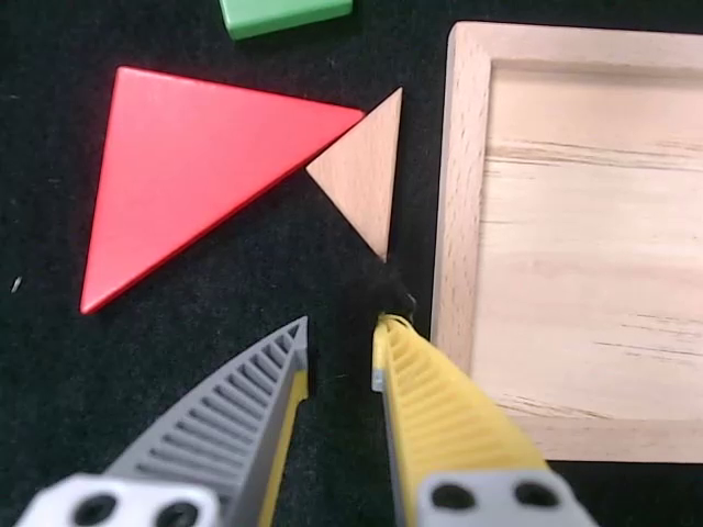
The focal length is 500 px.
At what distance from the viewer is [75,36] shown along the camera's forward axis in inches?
5.48

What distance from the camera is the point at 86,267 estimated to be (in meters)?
0.14

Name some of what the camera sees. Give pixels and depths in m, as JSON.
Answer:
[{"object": "wood triangle", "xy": [363, 177], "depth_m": 0.136}, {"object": "tray", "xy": [461, 198], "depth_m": 0.141}]

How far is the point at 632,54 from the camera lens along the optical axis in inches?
5.48

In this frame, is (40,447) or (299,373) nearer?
(299,373)

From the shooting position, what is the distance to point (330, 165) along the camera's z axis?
0.14 metres

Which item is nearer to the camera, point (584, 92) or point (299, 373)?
point (299, 373)

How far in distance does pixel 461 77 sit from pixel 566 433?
10.5 cm

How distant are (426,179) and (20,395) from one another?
132 mm

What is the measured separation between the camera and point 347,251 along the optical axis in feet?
0.47

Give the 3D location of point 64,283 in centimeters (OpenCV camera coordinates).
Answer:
(-7.8, 0.7, 14.2)

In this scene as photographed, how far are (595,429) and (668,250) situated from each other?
5.6 cm

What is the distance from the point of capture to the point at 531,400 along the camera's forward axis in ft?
0.48

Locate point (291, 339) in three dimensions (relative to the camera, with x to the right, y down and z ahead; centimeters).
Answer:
(-1.2, 2.0, 12.0)

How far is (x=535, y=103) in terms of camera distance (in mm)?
143

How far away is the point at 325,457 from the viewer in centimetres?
14.6

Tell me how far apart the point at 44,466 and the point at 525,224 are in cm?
15.5
